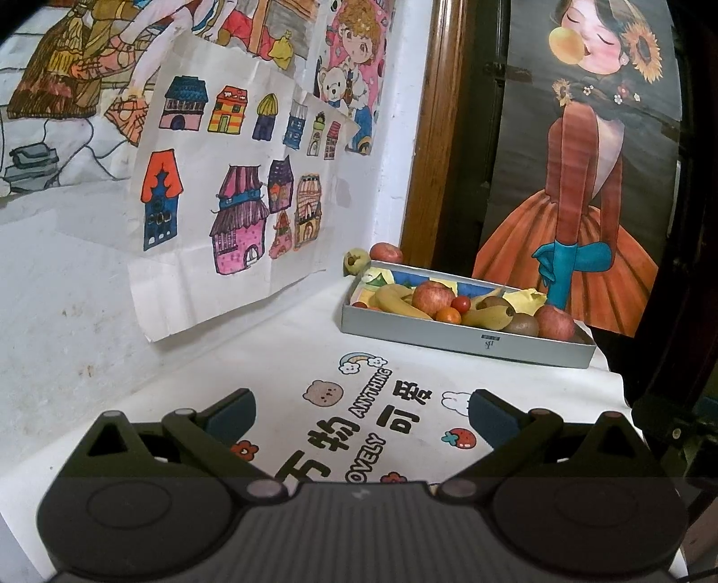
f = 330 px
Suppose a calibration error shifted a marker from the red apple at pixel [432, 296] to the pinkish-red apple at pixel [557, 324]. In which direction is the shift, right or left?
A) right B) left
A
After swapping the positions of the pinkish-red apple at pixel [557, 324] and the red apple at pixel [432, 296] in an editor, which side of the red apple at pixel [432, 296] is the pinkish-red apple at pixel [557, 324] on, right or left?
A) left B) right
A
